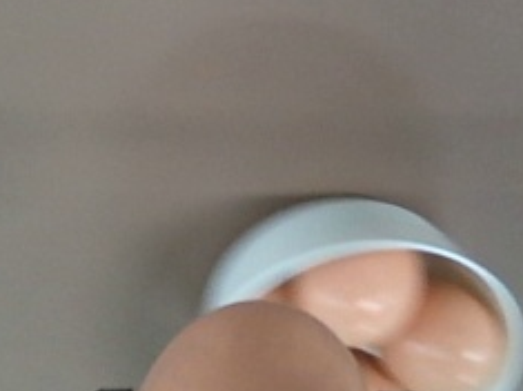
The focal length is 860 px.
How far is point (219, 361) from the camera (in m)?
0.143
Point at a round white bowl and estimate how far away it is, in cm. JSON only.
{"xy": [312, 234], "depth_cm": 29.1}
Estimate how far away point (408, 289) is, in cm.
28.7
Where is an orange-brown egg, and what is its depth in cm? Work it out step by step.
Location: (450, 352)
Edges: (414, 322), (491, 379)
Apparent size = sqrt((491 - 414)^2 + (379 - 322)^2) = 96 px
Actual size ≈ 3.4 cm
Depth = focal length * actual size / apparent size = 860 * 3.4 / 96 = 30.5 cm
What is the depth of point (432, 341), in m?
0.299
